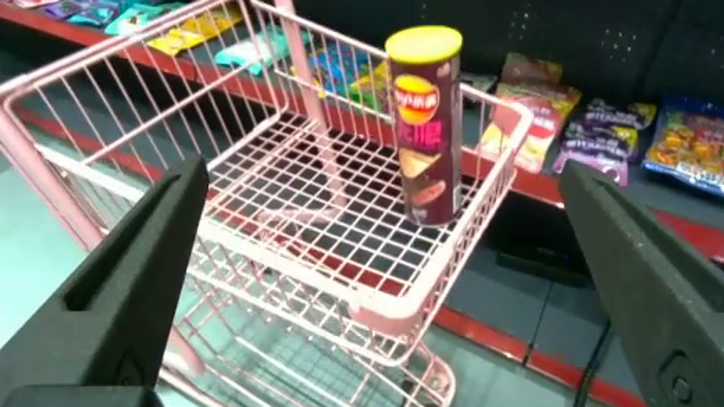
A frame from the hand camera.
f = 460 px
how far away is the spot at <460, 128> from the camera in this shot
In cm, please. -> 46 cm
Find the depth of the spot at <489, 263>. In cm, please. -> 111 cm
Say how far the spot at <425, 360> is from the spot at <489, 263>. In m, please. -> 0.29 m
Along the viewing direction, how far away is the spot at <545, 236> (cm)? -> 108 cm
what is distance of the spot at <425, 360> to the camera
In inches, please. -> 39 in
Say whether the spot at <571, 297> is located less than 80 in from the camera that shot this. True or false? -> True
